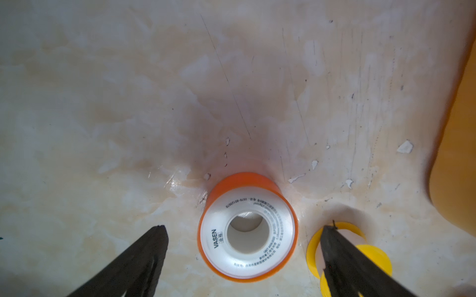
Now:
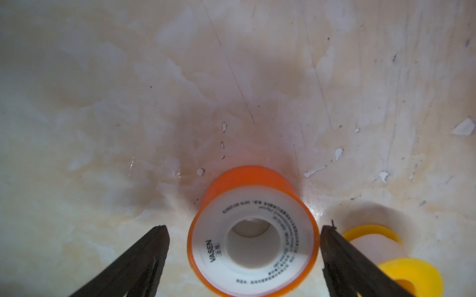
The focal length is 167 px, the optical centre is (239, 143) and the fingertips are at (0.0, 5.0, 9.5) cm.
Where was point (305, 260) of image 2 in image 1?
[288, 246]
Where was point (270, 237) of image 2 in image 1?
[261, 229]
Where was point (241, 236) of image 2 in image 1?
[238, 230]
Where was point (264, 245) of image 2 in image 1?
[256, 235]
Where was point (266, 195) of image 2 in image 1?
[259, 193]
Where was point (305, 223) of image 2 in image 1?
[288, 216]
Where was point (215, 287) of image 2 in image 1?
[217, 270]
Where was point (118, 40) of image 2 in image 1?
[150, 74]
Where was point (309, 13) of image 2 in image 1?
[292, 62]
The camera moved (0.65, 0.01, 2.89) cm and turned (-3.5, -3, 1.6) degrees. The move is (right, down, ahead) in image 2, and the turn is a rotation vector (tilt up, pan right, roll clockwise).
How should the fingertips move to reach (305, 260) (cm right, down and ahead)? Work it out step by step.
Match in image 1: (288, 246)
Lens distortion: small
With the camera's turn undone = (288, 246) rotated by (3.5, 3, -1.6) degrees = (298, 233)
Disparity in y = 233 - 260 = -27 px
Pixels from centre = 233 - 143 = 90 px
Depth = (focal length * move down - pixels from centre * move ahead) / disparity = (167 * 0.01 - 90 * 2.89) / (-27) = (1.67 - 260.1) / (-27) = -258.43 / (-27) = 9.6 cm
Right of the camera ≈ 3.8 cm
Down from the camera ≈ 6.3 cm
Offset = (right, down, depth) - fingertips = (3.8, 6.3, 9.6) - (0.0, 5.0, 9.5) = (3.8, 1.3, 0.1) cm
Between the fingers? maybe
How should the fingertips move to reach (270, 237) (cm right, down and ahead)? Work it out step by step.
Match in image 1: (261, 229)
Lens distortion: small
With the camera's turn undone = (261, 229) rotated by (3.5, 3, -1.6) degrees = (271, 216)
Disparity in y = 216 - 237 = -21 px
Pixels from centre = 216 - 143 = 73 px
Depth = (focal length * move down - pixels from centre * move ahead) / disparity = (167 * 0.01 - 73 * 2.89) / (-21) = (1.67 - 210.97) / (-21) = -209.3 / (-21) = 10.0 cm
Right of the camera ≈ 1.9 cm
Down from the camera ≈ 5.3 cm
Offset = (right, down, depth) - fingertips = (1.9, 5.3, 10.0) - (0.0, 5.0, 9.5) = (1.9, 0.3, 0.5) cm
Between the fingers? yes
